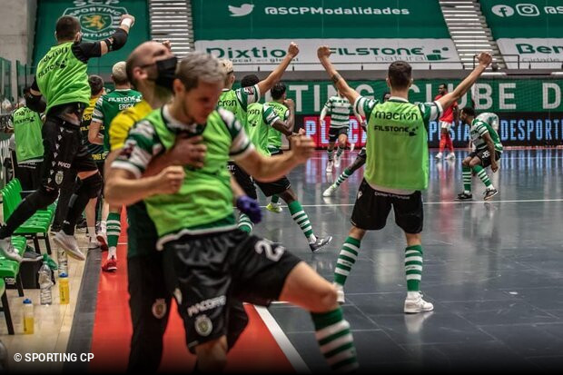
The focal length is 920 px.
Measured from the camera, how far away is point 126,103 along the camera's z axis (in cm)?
948

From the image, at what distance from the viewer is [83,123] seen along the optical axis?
1215cm

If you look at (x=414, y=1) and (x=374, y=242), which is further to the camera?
(x=414, y=1)

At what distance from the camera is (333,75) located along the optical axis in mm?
8047

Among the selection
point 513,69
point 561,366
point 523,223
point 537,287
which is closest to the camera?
point 561,366

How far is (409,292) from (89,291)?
3.12 m

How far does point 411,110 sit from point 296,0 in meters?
27.2

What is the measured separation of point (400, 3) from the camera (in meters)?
34.7

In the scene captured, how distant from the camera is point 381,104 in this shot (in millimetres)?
7859

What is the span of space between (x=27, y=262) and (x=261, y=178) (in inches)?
183

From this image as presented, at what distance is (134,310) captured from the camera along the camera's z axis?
503 cm

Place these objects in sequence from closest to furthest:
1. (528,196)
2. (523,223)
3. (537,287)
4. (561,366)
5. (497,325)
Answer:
(561,366) < (497,325) < (537,287) < (523,223) < (528,196)

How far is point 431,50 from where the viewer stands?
33.9 meters

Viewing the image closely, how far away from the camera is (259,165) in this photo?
501 centimetres

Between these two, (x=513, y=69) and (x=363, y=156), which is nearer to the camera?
(x=363, y=156)

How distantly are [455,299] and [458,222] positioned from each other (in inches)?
215

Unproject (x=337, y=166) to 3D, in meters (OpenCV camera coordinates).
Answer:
(1.43, -0.54, 23.66)

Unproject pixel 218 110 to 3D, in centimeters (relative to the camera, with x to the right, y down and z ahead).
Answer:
(-33, -41, 488)

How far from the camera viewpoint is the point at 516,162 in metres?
25.3

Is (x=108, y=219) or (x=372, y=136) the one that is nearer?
(x=372, y=136)

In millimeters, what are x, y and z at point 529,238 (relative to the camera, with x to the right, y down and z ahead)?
(3254, 666, 12094)

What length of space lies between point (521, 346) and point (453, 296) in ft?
5.82

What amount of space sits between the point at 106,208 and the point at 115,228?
74.7 inches
